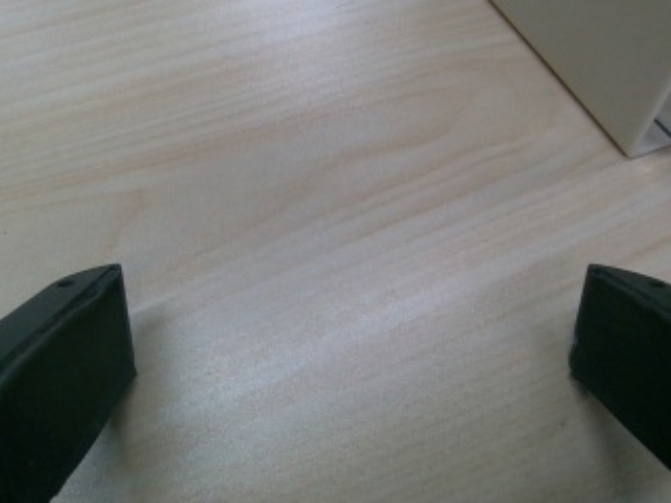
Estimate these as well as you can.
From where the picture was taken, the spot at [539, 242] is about 11 cm away.
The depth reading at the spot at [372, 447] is 9 cm.
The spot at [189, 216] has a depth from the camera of 11 cm.
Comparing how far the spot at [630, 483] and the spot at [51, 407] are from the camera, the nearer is the spot at [51, 407].
